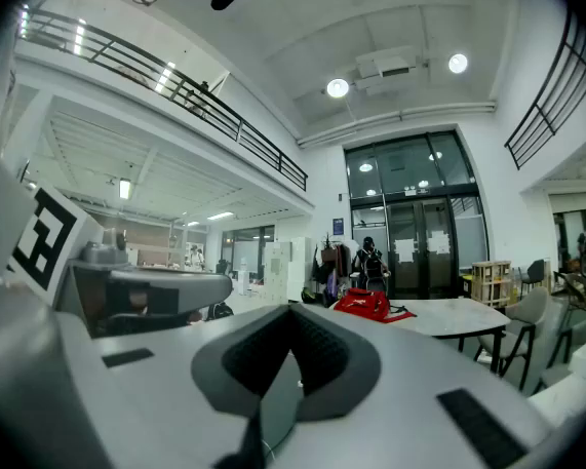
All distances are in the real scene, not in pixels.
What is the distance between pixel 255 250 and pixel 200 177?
132.39 inches

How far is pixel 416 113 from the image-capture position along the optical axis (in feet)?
8.99

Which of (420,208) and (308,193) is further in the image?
(308,193)

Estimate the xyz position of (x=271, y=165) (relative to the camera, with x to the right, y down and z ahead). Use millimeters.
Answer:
(-477, -1529, 3228)

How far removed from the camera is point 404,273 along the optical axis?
3.19 m

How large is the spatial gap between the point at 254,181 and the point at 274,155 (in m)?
1.26

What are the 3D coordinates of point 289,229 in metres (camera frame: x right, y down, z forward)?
(-0.091, -0.155, 4.671)

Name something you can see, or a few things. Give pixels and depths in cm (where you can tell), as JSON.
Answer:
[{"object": "table", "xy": [459, 319]}, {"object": "red bag", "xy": [368, 305], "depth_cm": 91.4}]

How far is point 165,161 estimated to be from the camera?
214.6 centimetres

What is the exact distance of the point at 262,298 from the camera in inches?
171.46

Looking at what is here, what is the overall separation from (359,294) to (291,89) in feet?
16.44

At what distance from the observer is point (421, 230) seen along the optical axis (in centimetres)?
310.3

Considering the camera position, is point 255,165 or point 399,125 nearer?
point 255,165

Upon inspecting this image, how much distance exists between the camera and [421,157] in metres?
3.20

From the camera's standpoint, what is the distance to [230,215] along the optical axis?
12.944ft

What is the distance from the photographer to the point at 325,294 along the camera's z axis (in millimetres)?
3298

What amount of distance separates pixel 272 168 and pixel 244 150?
696 millimetres

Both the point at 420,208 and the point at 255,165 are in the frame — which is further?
the point at 420,208
